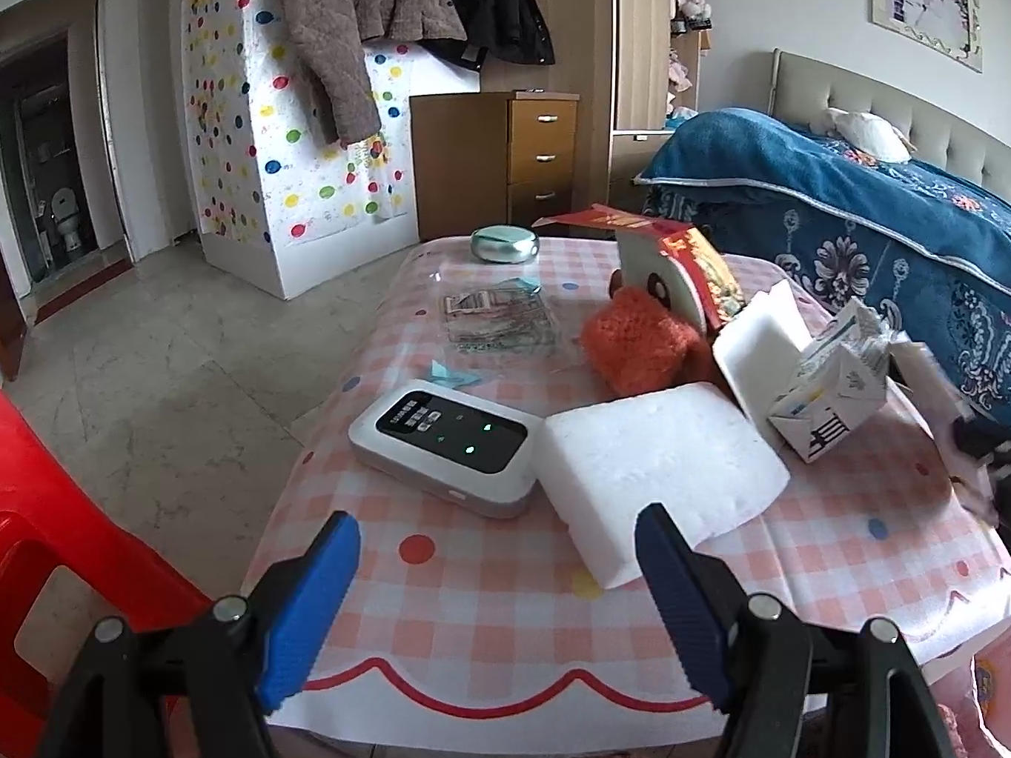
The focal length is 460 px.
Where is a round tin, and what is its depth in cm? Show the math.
Location: (504, 244)
Endpoints: (470, 244), (539, 244)
Size in pixels = 539 - 470 = 69 px
Actual size ~ 6.7 cm
Depth = focal length * actual size / size in pixels = 460 * 6.7 / 69 = 44.7 cm
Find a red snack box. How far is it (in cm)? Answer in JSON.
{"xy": [684, 259], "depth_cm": 23.4}
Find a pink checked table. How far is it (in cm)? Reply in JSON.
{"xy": [499, 607], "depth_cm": 15.9}
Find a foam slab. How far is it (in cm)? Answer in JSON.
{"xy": [758, 341], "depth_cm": 24.3}
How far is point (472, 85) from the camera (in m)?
1.498
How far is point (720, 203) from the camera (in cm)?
56.9
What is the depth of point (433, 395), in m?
0.233
